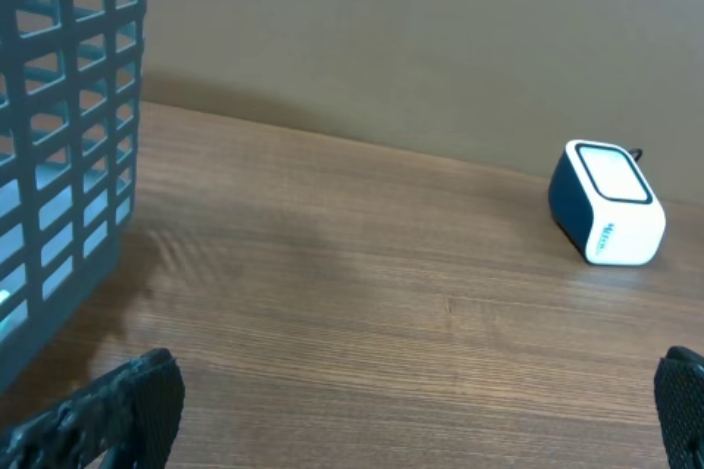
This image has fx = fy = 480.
Q1. The scanner at (x=607, y=202): nearer than 30in to the end effector's fingertips? True or false?
A1. true

